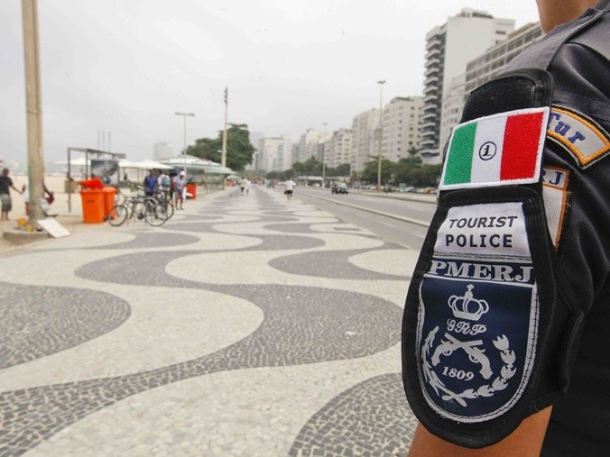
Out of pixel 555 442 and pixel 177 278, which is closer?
pixel 555 442

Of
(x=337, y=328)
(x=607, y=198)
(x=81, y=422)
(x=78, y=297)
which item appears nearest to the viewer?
(x=607, y=198)

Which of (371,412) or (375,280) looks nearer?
(371,412)

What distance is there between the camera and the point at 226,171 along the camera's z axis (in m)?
44.5

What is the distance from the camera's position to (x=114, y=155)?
55.9 feet

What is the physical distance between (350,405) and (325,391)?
208mm

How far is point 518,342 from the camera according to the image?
0.50 meters

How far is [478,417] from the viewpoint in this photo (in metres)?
0.52

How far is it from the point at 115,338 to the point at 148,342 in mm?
298

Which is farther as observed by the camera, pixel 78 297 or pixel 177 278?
pixel 177 278

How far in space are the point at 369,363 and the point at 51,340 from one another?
241 cm

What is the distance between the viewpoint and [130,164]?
85.8ft

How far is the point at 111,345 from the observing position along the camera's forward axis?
3.40m

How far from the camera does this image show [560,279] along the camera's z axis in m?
0.50

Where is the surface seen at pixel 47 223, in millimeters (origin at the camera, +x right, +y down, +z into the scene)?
(-5380, -94, 9586)

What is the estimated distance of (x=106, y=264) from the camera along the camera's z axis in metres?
6.66

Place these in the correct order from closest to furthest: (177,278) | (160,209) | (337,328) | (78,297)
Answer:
(337,328)
(78,297)
(177,278)
(160,209)

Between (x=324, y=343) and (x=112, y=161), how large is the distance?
621 inches

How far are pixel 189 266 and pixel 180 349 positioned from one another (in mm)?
3393

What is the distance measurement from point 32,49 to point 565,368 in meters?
10.9

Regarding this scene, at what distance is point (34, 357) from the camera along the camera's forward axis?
3167 mm

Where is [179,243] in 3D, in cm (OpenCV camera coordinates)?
(-249, 30, 900)

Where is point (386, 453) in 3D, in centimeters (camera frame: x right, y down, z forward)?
(39, 108, 214)
